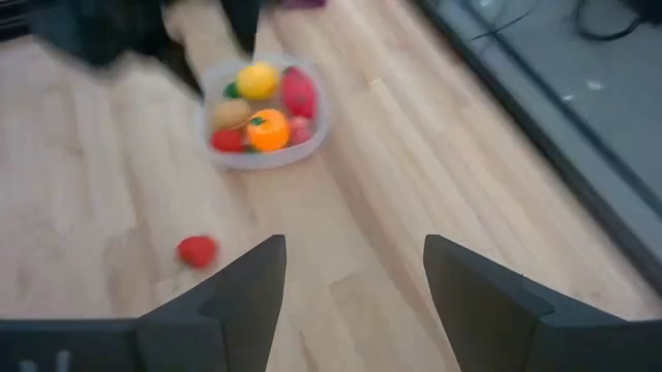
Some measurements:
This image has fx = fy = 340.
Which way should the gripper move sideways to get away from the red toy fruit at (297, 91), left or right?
right

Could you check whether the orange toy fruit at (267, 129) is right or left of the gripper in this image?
left

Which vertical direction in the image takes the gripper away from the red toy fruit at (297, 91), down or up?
down

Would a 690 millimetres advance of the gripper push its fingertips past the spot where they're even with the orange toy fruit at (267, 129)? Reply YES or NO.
YES

